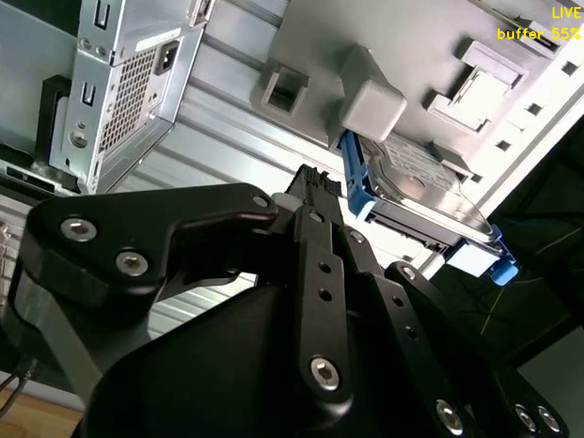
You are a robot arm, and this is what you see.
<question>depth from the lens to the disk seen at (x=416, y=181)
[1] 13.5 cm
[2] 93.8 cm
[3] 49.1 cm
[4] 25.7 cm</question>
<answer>4</answer>
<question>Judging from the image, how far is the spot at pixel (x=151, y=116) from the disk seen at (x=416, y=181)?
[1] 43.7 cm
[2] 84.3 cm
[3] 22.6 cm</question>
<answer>3</answer>
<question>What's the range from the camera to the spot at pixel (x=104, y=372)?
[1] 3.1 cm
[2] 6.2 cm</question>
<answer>2</answer>
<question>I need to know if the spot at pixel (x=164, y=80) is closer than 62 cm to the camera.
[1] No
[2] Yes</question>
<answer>2</answer>
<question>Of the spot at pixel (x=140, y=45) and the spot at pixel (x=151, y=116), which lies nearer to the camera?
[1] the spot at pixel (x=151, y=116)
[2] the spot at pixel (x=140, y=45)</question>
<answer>2</answer>
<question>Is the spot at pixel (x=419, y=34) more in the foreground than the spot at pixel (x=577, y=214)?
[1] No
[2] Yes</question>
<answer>2</answer>
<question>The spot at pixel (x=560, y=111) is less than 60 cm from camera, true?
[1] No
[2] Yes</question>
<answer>2</answer>
